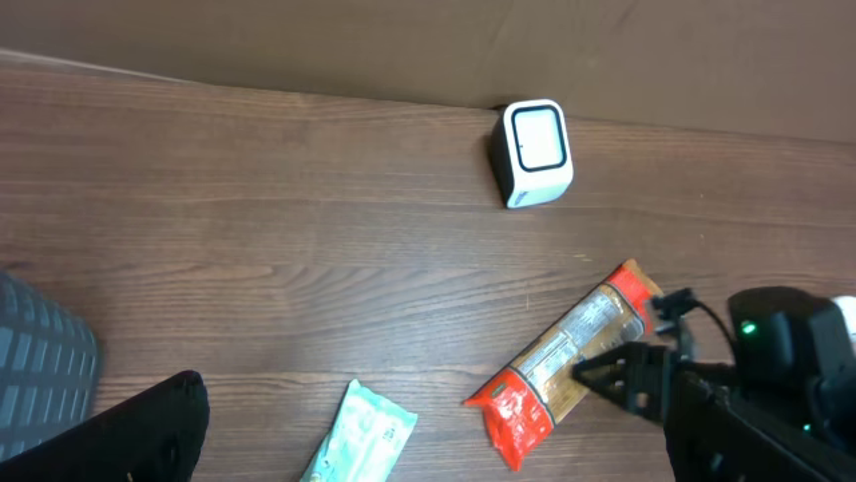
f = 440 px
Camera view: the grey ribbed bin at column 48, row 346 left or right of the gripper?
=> Left
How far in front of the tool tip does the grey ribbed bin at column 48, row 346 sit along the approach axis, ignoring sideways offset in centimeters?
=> Roughly 20.0 centimetres
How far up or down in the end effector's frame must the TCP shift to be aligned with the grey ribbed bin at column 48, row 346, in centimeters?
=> Down 15.3 centimetres
